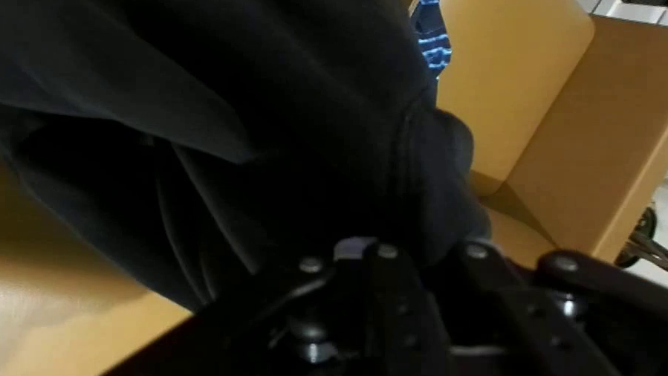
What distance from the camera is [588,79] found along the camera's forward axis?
1303 mm

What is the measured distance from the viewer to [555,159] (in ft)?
4.38

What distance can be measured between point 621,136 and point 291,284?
51.11 inches

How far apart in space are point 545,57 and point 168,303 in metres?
1.07

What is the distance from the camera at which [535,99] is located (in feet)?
4.20

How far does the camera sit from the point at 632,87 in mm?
1235

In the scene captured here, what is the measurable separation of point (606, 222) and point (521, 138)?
26.3 cm

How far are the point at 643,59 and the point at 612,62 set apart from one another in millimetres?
61

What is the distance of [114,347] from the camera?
0.43 metres

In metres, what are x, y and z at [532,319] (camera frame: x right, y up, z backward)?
(0.034, -0.023, -0.097)

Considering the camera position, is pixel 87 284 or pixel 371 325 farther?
pixel 87 284

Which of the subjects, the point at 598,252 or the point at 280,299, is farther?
the point at 598,252

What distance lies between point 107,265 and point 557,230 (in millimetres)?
1134

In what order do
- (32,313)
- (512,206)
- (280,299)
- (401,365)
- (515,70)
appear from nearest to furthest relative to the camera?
(401,365), (280,299), (32,313), (515,70), (512,206)

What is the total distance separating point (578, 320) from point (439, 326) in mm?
41

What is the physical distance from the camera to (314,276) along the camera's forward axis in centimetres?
11.7

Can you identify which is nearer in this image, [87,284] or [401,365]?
[401,365]

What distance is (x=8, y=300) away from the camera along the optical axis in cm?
37.0

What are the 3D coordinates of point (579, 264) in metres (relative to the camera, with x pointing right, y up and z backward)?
(0.054, -0.017, -0.123)

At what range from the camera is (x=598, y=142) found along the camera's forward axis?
49.96 inches

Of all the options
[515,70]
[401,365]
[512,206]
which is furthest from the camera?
[512,206]

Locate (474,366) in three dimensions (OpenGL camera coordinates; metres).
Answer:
(0.024, -0.030, -0.095)

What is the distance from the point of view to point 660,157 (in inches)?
47.36
